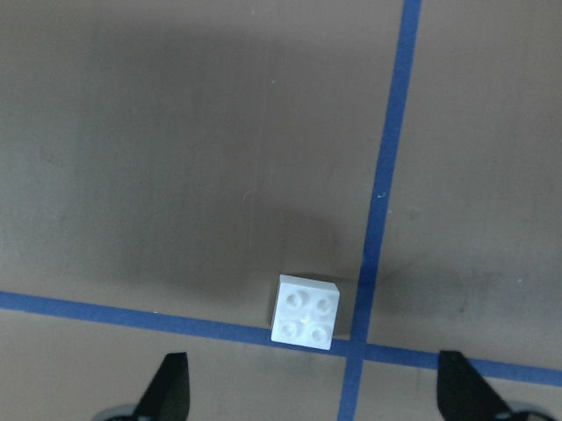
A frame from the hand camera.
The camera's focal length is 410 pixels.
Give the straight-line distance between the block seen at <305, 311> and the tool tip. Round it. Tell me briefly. The gap from the gripper tips to the block seen at <305, 311> is around 6 centimeters.
